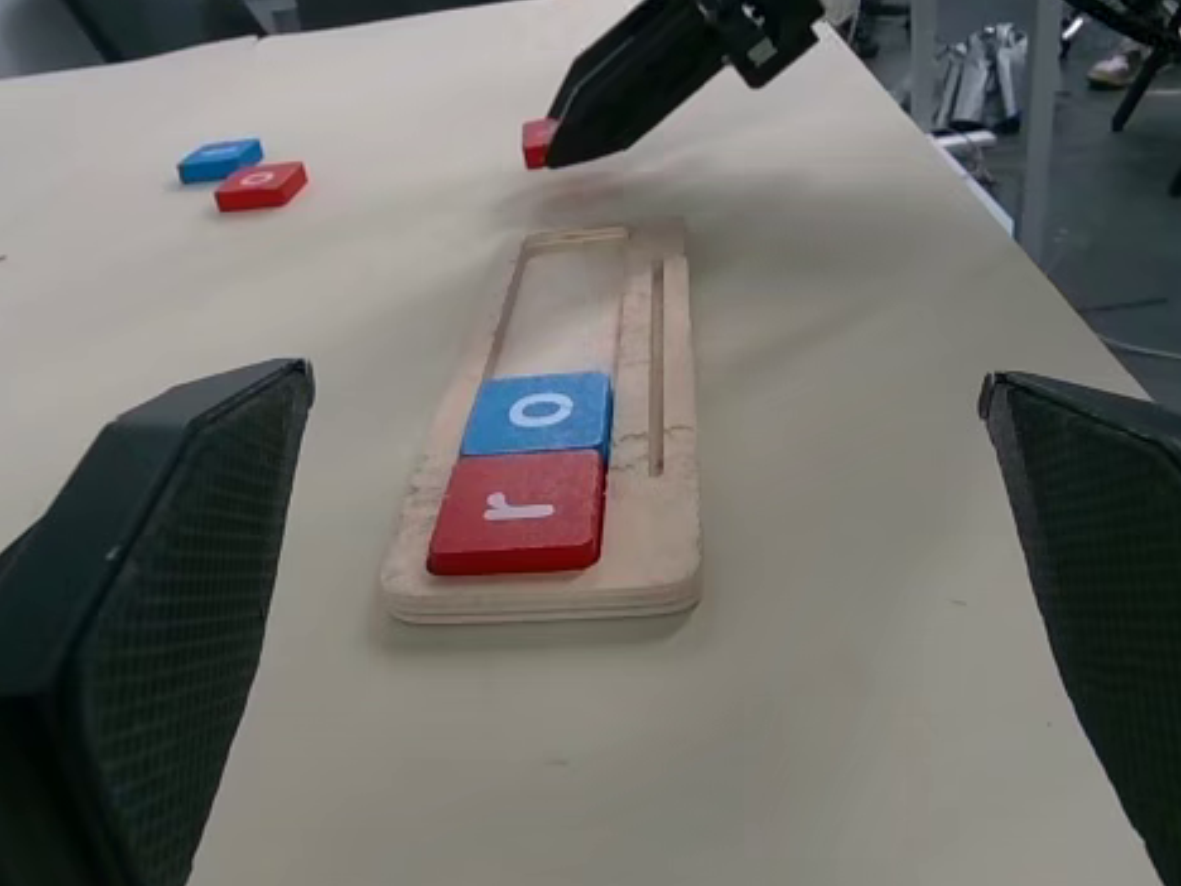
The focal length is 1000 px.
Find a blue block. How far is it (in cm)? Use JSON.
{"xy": [523, 410], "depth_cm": 21.9}
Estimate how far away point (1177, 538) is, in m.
0.070
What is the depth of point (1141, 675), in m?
0.074
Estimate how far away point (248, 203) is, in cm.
41.3
